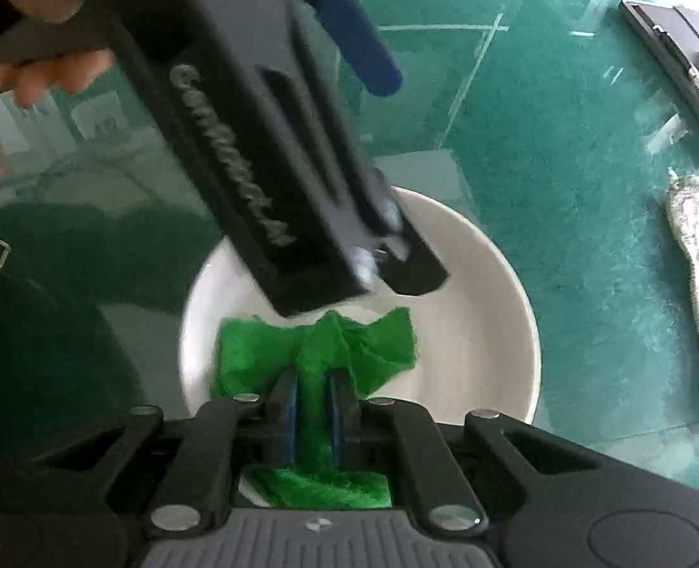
### For this photo, is the point at (17, 256) or the bunched green cloth closer to the camera?
The bunched green cloth.

### If I'm looking through this camera, how far away is the white bowl @ (499, 307)?
17.5 cm.

